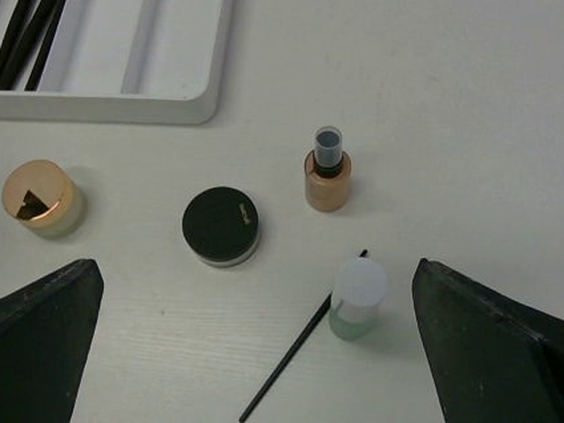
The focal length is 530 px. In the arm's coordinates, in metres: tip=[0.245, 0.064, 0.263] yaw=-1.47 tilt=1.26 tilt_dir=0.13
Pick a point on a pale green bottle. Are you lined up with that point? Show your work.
Pale green bottle: pixel (355, 298)
Where the gripper would land, going straight down: (293, 366)
Gap right in the picture ≈ 0.041 m
Gap up in the picture ≈ 0.026 m
Picture right, in the arm's axes = (cos(yaw), sin(yaw)) = (cos(-1.47), sin(-1.47)) = (0.101, -0.995)
Picture up, in the arm's axes = (-sin(yaw), cos(yaw)) = (0.995, 0.101)
Move = gap right × picture right + gap up × picture up = 0.041 × (0.101, -0.995) + 0.026 × (0.995, 0.101) = (0.030, -0.038) m
Target = tip + move = (0.245, 0.064) + (0.030, -0.038) = (0.275, 0.026) m
Distance to move = √(0.030² + (-0.038)²) = 0.048 m
Lined up (within 0.02 m)? 0.048 ≥ 0.02, so no
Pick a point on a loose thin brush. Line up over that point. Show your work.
Loose thin brush: pixel (298, 342)
Where the gripper would land, going straight down: (293, 366)
Gap right in the picture ≈ 0.005 m
Gap up in the picture ≈ 0.018 m
Picture right, in the arm's axes = (cos(yaw), sin(yaw)) = (cos(-1.47), sin(-1.47)) = (0.101, -0.995)
Picture up, in the arm's axes = (-sin(yaw), cos(yaw)) = (0.995, 0.101)
Move = gap right × picture right + gap up × picture up = 0.005 × (0.101, -0.995) + 0.018 × (0.995, 0.101) = (0.018, -0.003) m
Target = tip + move = (0.245, 0.064) + (0.018, -0.003) = (0.263, 0.061) m
Distance to move = √(0.018² + (-0.003)²) = 0.018 m
Lined up before the move (within 0.02 m)? 0.018 < 0.02, so yes
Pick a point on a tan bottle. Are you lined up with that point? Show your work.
Tan bottle: pixel (327, 173)
Where the gripper would land, going straight down: (293, 366)
Gap right in the picture ≈ 0.031 m
Gap up in the picture ≈ 0.132 m
Picture right, in the arm's axes = (cos(yaw), sin(yaw)) = (cos(-1.47), sin(-1.47)) = (0.101, -0.995)
Picture up, in the arm's axes = (-sin(yaw), cos(yaw)) = (0.995, 0.101)
Move = gap right × picture right + gap up × picture up = 0.031 × (0.101, -0.995) + 0.132 × (0.995, 0.101) = (0.134, -0.018) m
Target = tip + move = (0.245, 0.064) + (0.134, -0.018) = (0.379, 0.046) m
Distance to move = √(0.134² + (-0.018)²) = 0.135 m
Lined up (within 0.02 m)? 0.135 ≥ 0.02, so no
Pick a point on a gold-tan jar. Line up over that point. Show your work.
Gold-tan jar: pixel (43, 197)
Where the gripper would land, going straight down: (293, 366)
Gap right in the picture ≈ -0.199 m
Gap up in the picture ≈ 0.130 m
Picture right, in the arm's axes = (cos(yaw), sin(yaw)) = (cos(-1.47), sin(-1.47)) = (0.101, -0.995)
Picture up, in the arm's axes = (-sin(yaw), cos(yaw)) = (0.995, 0.101)
Move = gap right × picture right + gap up × picture up = -0.199 × (0.101, -0.995) + 0.130 × (0.995, 0.101) = (0.109, 0.211) m
Target = tip + move = (0.245, 0.064) + (0.109, 0.211) = (0.354, 0.275) m
Distance to move = √(0.109² + 0.211²) = 0.237 m
Lined up before the move (within 0.02 m)? 0.237 ≥ 0.02, so no
